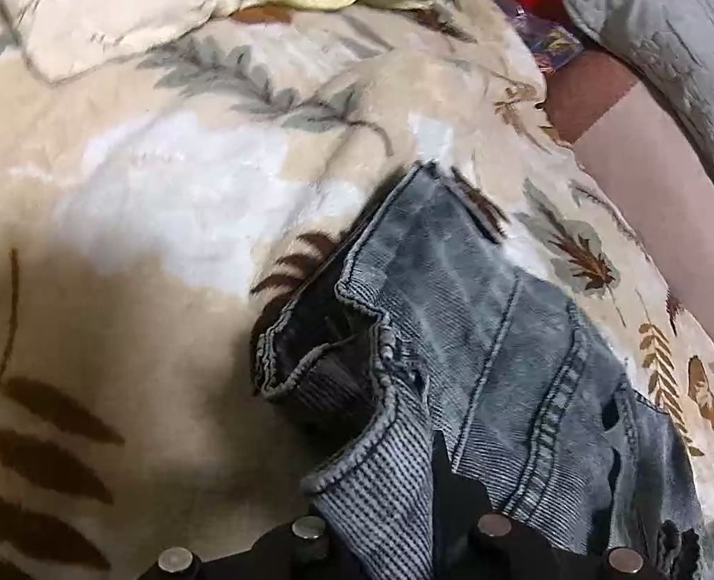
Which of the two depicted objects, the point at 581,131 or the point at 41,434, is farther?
the point at 581,131

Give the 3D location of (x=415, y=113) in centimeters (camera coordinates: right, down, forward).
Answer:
(2.9, -9.4, 21.5)

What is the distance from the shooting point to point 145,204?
0.440 feet

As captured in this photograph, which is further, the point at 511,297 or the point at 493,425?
the point at 511,297

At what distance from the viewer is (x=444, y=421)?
133 millimetres

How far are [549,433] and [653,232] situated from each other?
0.590 meters

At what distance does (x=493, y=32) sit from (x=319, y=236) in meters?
0.517

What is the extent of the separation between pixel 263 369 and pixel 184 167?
0.270 feet

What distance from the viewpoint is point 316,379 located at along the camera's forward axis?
0.112 meters

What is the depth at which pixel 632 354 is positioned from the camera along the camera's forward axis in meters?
0.306

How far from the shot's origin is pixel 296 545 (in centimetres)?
7.2

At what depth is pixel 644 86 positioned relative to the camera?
495 millimetres

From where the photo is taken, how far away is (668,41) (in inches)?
16.57

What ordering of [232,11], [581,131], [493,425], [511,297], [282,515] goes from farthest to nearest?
[581,131] → [232,11] → [511,297] → [493,425] → [282,515]

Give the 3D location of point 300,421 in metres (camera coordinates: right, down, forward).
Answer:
(-0.018, 0.041, 0.130)

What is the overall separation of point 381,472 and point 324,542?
19mm

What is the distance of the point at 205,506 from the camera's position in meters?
0.105

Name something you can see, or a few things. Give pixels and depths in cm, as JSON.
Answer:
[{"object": "leaf-print blanket", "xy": [116, 189], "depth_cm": 13.0}]
